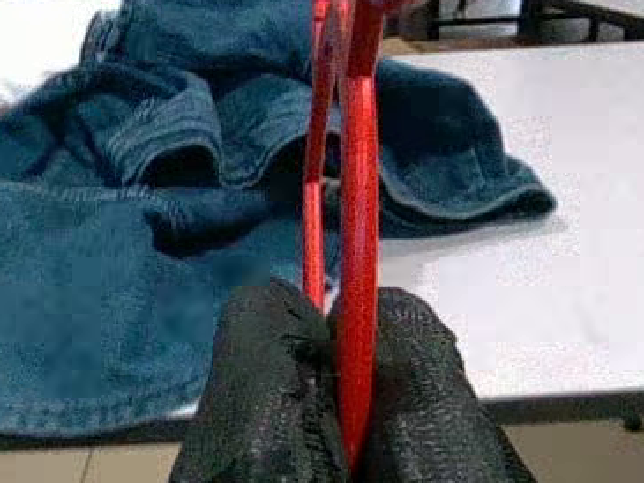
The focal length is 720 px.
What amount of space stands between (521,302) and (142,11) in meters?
0.254

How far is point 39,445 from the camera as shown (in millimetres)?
264

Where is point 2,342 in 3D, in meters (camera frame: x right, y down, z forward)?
(-0.137, 0.044, 0.293)

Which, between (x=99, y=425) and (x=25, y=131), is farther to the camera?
(x=25, y=131)

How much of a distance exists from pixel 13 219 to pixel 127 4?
13.7 cm

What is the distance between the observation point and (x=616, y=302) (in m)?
0.356

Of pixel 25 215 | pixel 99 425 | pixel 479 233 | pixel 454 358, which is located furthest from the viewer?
pixel 479 233

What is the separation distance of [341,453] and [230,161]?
33.5 cm

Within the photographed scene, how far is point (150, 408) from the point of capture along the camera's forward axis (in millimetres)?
276

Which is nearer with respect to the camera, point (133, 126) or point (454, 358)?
point (454, 358)

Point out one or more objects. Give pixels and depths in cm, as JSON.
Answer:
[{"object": "red bar", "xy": [359, 275], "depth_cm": 7.2}]

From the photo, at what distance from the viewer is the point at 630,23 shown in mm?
1123

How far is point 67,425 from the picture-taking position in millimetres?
265

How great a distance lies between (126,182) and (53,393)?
0.130 meters

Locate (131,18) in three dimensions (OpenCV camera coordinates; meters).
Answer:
(-0.105, -0.122, 0.385)

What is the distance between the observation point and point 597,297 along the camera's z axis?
362 mm

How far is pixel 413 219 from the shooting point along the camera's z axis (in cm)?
41.3

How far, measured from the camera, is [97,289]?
12.68 inches
